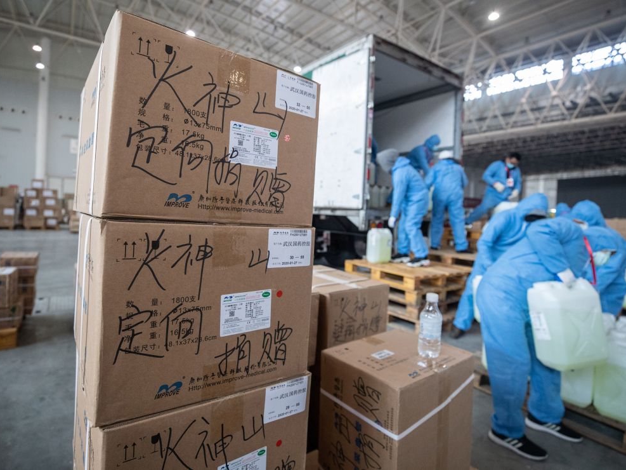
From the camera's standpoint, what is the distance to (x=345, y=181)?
13.8 ft

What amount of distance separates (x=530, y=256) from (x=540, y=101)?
1351 centimetres

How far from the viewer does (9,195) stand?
468 inches

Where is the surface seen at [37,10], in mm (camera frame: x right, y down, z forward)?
(-9684, -7904, 12430)

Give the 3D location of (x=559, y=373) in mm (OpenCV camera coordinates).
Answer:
(1708, 956, 2330)

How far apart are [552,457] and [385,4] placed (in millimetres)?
10471

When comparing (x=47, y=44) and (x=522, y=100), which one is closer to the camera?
(x=522, y=100)

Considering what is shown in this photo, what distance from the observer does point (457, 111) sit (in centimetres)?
512

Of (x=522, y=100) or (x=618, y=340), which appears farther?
(x=522, y=100)

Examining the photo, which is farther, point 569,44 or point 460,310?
point 569,44

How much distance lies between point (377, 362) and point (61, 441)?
195 cm

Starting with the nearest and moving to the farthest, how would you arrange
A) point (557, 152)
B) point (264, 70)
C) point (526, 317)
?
point (264, 70) → point (526, 317) → point (557, 152)

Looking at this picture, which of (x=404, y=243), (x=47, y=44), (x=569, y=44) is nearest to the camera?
(x=404, y=243)

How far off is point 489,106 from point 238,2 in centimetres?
993

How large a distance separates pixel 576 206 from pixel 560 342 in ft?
10.2

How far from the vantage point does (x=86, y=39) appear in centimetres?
1354

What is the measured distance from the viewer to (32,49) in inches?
588

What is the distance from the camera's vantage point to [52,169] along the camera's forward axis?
1617cm

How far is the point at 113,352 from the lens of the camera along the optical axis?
2.92 feet

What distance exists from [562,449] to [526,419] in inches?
12.1

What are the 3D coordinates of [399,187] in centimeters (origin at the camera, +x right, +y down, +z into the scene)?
(115, -62, 449)

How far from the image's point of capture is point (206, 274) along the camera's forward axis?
101 centimetres

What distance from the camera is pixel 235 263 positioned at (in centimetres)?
107
